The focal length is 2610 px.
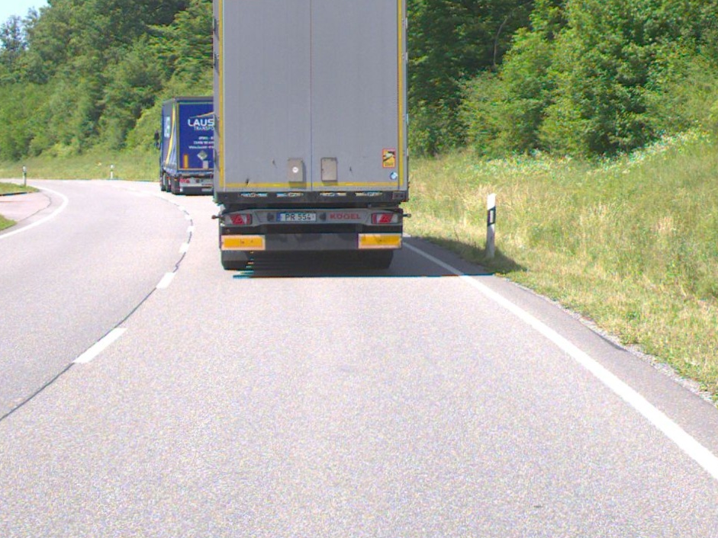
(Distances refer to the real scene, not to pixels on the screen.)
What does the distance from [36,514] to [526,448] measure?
3589mm

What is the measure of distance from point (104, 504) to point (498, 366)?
810 cm

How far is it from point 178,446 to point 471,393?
3.48 meters

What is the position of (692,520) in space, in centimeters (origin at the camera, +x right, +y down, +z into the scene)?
(144, 108, 1128)

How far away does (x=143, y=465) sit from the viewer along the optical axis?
13.4m

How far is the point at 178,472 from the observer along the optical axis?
13.0m

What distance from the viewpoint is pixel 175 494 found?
39.8 feet

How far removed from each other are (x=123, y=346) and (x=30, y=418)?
20.3ft

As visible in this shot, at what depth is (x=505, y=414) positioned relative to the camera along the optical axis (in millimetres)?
15889

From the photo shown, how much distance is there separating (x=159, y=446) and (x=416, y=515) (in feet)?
10.6

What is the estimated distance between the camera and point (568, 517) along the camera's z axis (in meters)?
11.4

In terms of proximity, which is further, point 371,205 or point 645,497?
point 371,205

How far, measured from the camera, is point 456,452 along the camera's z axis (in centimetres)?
1389

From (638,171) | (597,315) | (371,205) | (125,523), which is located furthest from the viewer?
(638,171)

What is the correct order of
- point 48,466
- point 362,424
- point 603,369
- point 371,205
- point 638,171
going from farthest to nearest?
point 638,171, point 371,205, point 603,369, point 362,424, point 48,466

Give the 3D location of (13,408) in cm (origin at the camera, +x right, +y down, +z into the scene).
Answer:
(-219, 88, 1665)

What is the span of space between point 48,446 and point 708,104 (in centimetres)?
4889

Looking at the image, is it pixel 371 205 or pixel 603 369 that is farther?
pixel 371 205

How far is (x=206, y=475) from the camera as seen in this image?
510 inches

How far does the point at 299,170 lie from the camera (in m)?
33.4

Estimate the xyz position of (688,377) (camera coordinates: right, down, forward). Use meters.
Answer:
(2.35, 0.77, 18.65)

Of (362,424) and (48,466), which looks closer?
(48,466)

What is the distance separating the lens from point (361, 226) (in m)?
35.0
